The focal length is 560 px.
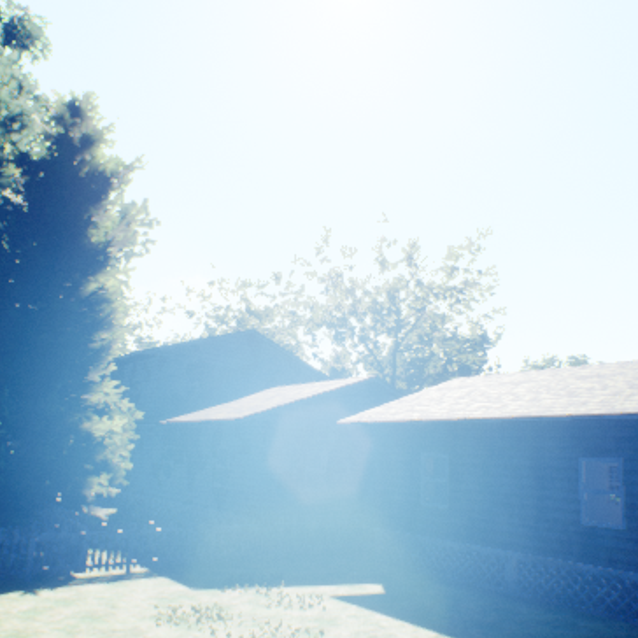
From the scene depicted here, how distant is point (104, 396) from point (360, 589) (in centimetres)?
1014

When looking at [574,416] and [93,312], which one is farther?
[93,312]

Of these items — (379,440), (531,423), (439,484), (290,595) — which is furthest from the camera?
(439,484)

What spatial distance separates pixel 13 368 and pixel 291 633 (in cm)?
1218

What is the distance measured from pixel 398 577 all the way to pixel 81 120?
61.2 feet

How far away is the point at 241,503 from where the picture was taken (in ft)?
66.3

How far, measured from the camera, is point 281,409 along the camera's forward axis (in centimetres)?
2012

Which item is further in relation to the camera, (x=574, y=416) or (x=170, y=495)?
(x=170, y=495)

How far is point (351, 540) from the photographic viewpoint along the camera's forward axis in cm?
2005

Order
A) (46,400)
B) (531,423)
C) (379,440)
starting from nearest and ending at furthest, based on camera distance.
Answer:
1. (531,423)
2. (46,400)
3. (379,440)

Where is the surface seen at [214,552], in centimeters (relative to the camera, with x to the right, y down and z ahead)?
(-316, 716, 1671)

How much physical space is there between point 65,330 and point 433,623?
13727 mm

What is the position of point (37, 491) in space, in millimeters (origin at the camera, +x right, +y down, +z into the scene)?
(-8691, 5396, 17208)

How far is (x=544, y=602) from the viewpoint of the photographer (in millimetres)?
13447

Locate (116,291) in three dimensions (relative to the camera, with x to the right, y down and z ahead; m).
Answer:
(-7.04, -0.87, 19.73)

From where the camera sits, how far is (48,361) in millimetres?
17210

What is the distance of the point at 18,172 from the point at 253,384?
16.3m

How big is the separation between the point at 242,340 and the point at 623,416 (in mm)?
22904

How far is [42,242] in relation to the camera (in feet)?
61.5

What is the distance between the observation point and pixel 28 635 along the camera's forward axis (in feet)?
31.6

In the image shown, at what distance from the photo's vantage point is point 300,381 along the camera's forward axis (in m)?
34.0

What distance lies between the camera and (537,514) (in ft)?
45.9

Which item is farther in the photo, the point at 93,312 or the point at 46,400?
the point at 93,312
